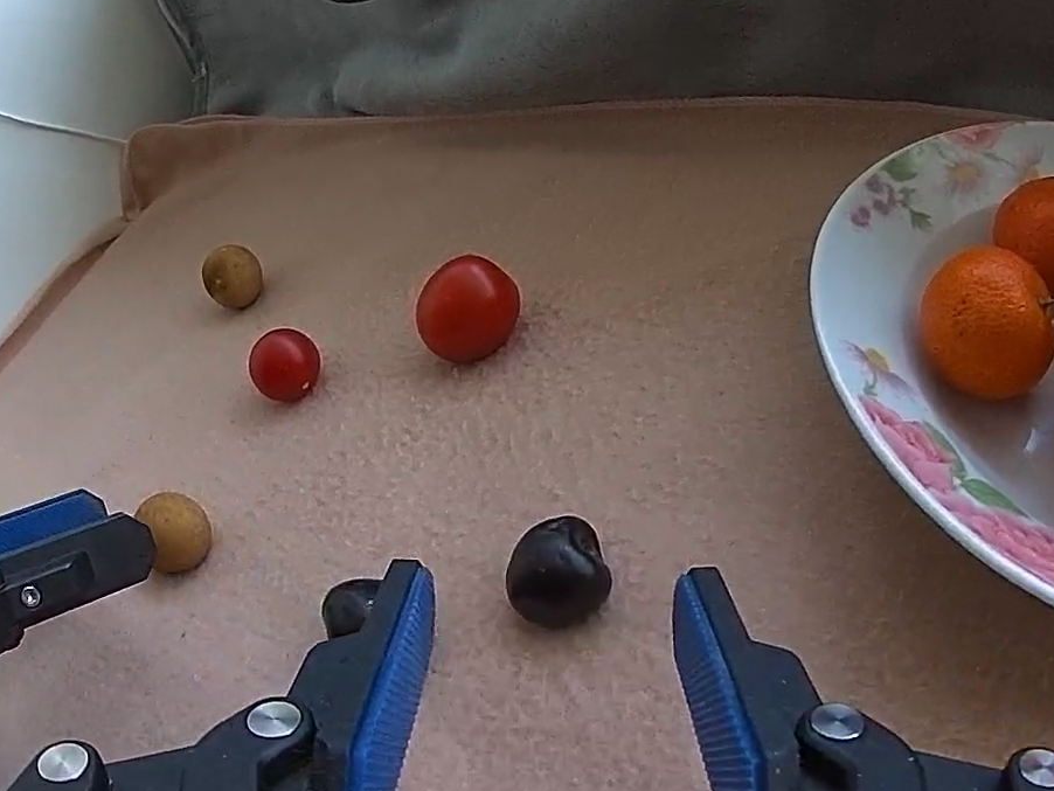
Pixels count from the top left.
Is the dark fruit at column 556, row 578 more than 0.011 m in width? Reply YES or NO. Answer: YES.
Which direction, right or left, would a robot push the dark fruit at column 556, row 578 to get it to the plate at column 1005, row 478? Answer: Right.
